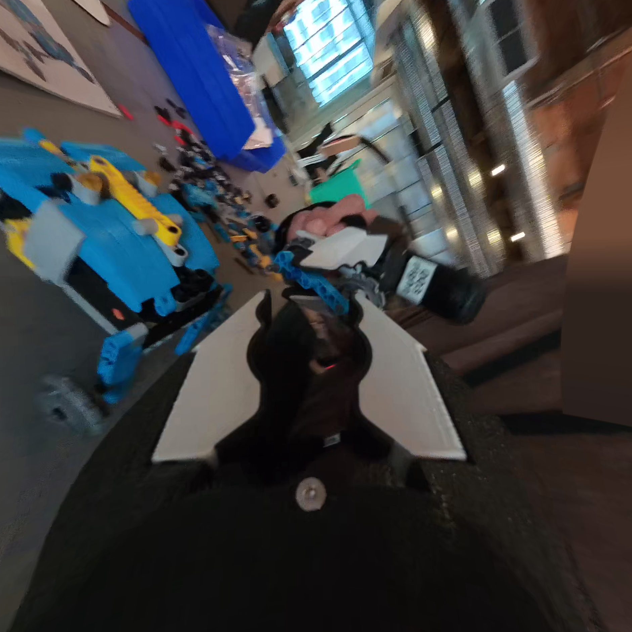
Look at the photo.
Q: Between the blue perforated beam seen at <311, 280> and the blue bin seen at <197, 72>, which is at greater depth?
A: the blue bin
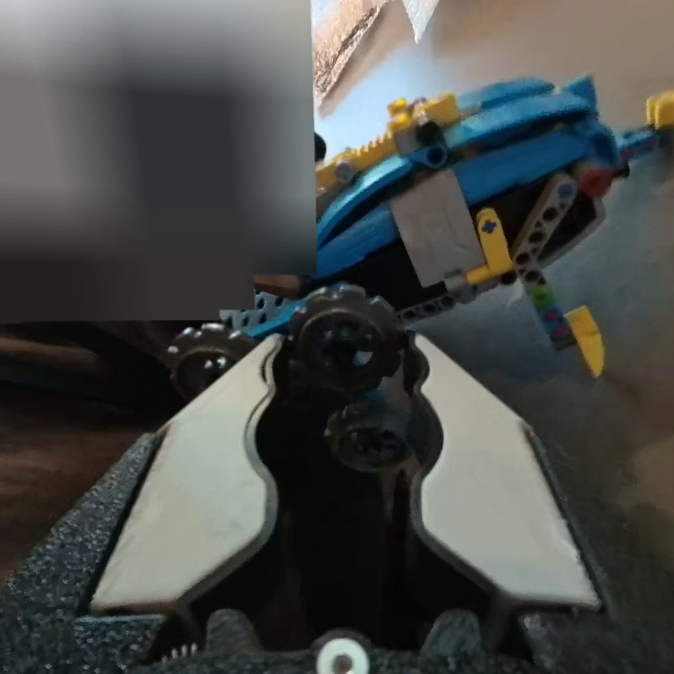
Q: Between the spot at pixel <265, 579> and the smaller wheel seen at <369, 444>, which is at greater depth?
A: the smaller wheel seen at <369, 444>
